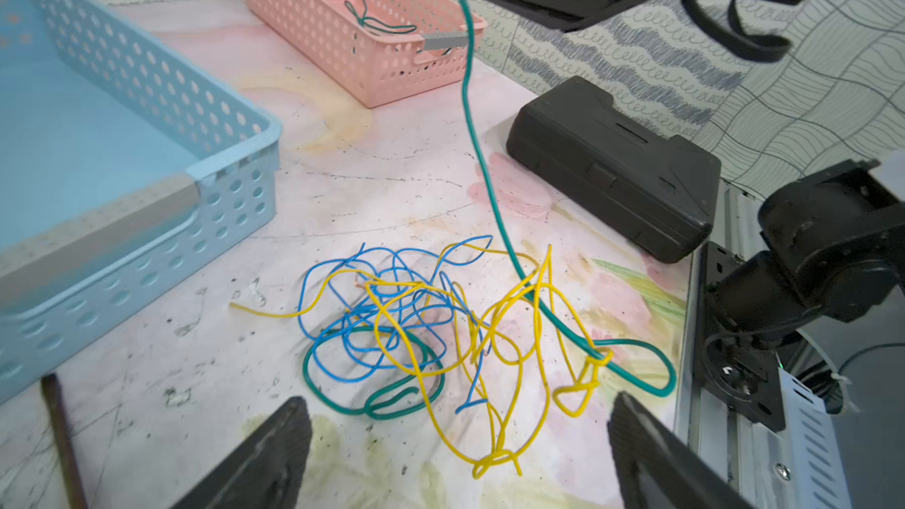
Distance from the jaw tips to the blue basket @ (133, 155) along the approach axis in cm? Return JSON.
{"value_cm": 19.9}

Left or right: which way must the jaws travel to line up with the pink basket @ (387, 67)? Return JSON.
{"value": "left"}

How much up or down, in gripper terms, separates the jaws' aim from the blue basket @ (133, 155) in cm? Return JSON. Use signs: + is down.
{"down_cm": -1.3}

